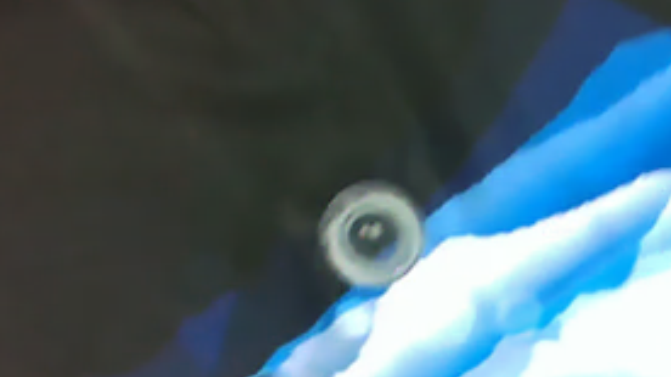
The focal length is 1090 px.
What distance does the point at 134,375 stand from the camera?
538 millimetres

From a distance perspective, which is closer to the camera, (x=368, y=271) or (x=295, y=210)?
(x=368, y=271)

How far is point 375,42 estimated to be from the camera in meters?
0.534

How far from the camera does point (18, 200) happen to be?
0.538m

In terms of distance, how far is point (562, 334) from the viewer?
1.752 feet

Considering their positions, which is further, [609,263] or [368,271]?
[609,263]

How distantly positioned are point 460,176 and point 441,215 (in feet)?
0.070

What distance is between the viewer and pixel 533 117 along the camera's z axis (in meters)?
0.534

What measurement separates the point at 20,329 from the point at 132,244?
0.065 meters

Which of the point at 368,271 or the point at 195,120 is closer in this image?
the point at 368,271

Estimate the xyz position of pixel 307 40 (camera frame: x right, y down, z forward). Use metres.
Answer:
(-0.013, -0.070, 0.535)

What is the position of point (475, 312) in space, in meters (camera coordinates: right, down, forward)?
(0.068, 0.061, 0.534)

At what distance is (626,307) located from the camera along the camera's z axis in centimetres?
53.3

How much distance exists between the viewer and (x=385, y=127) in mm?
534

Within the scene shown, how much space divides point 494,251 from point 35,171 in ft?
0.714

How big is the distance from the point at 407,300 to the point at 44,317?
0.169 metres

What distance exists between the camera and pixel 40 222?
538 millimetres

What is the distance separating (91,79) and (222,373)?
15.0 centimetres

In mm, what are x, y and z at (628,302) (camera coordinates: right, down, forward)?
(146, 57, 533)

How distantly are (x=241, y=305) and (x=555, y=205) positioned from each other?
160mm

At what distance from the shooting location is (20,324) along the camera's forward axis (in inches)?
21.19
